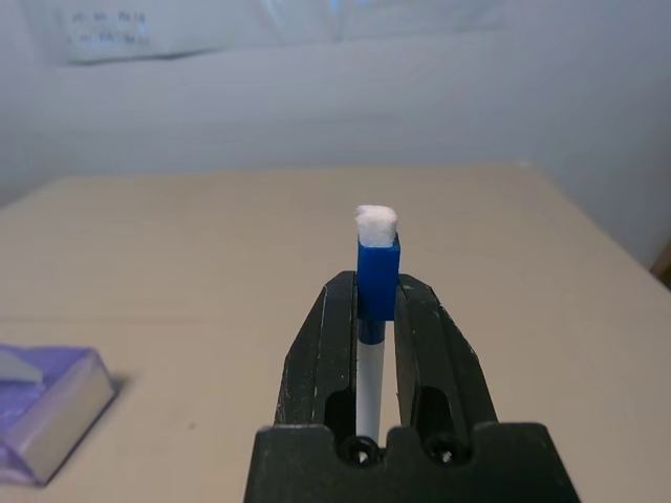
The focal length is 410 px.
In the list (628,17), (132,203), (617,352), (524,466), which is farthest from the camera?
(628,17)

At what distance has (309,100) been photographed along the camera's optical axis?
130.9 centimetres

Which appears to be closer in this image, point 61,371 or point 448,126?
point 61,371

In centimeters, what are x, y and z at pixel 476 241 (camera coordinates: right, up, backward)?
(22.4, 1.2, -64.4)

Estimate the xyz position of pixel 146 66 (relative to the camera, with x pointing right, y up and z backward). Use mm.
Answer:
(-589, 577, -1285)

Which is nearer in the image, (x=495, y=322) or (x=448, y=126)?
(x=495, y=322)

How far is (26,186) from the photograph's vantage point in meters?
1.550

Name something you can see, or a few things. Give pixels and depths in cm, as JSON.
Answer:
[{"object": "pen", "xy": [376, 275], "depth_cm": 11.6}, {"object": "tissue pack", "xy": [47, 402], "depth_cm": 32.2}]

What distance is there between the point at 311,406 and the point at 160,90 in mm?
1465

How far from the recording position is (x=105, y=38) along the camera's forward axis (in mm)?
1247

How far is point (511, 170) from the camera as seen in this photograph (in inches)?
37.50

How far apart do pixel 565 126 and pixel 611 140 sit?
0.535 ft

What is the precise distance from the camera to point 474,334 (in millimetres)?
450

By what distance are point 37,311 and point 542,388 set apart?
0.603 meters

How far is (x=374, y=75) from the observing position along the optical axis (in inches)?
49.67

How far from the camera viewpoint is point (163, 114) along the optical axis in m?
1.360

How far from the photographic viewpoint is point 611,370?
39.3 centimetres

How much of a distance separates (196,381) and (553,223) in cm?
60.1
